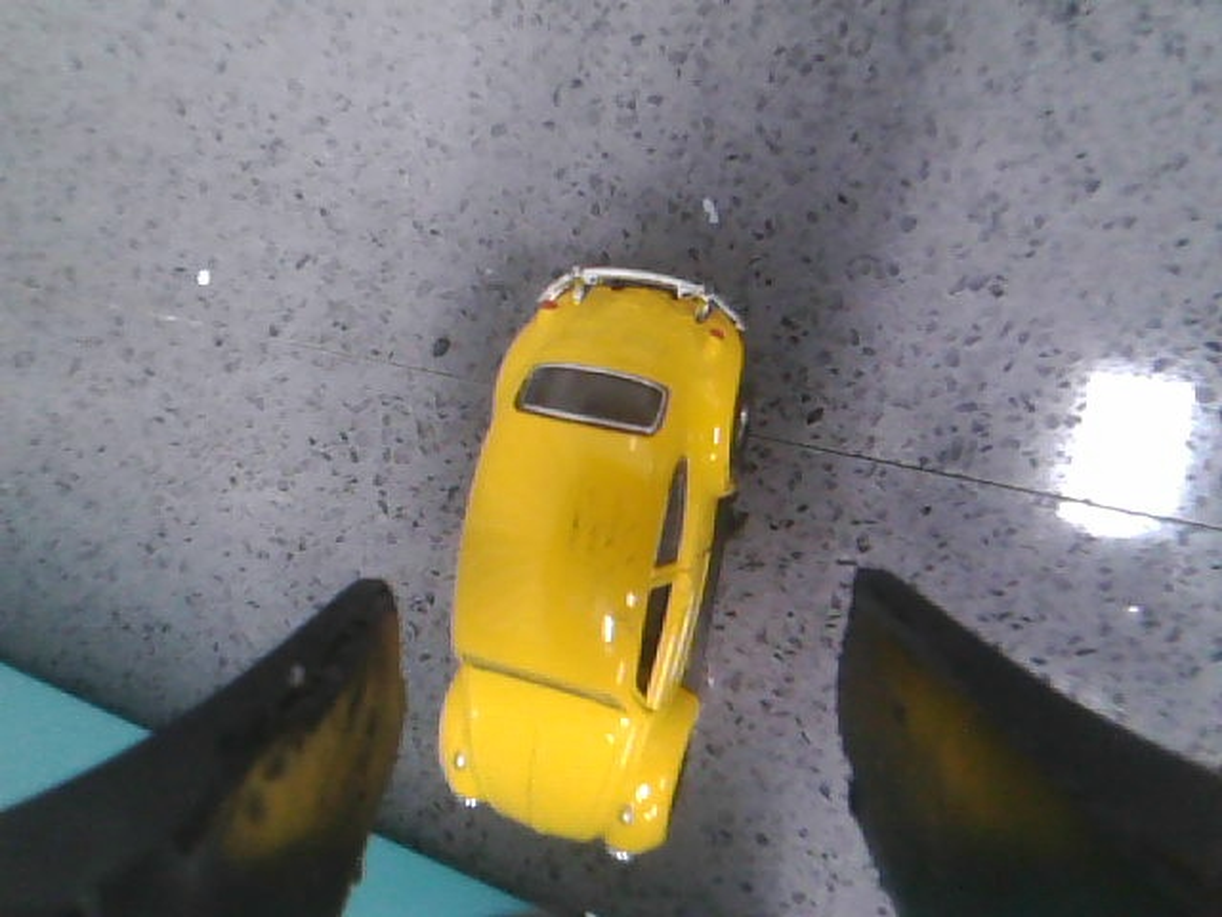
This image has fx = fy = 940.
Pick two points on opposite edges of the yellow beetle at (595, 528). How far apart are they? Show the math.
Actual size ≈ 10.1 cm
Opposite edges: (546, 831), (637, 271)
Apparent size = √((637 - 546)² + (831 - 271)²) = 567 px
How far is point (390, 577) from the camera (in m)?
0.21
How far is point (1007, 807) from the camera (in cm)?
7.4
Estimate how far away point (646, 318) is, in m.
0.17
